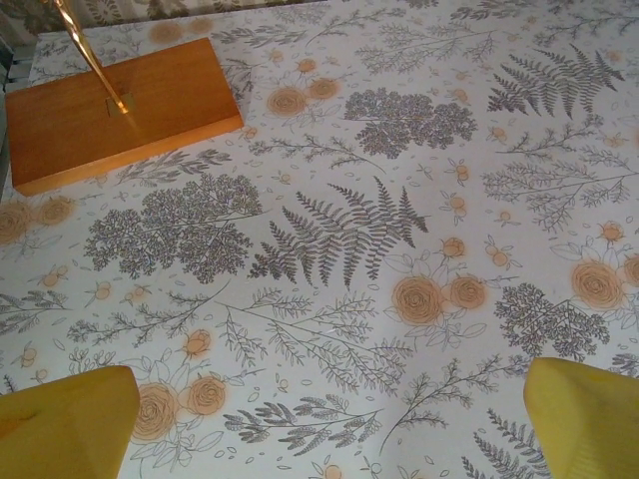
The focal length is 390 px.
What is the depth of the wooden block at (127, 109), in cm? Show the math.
Actual size: about 20.9 cm
Opposite edges: (10, 147), (225, 79)
Size in pixels = sqrt((225 - 10)^2 + (147 - 79)^2) = 225 px
Distance = focal length * actual size / size in pixels = 390 * 20.9 / 225 = 36.2 cm
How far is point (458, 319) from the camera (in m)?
0.302
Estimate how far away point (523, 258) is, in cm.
32.3
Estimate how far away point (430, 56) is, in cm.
42.4
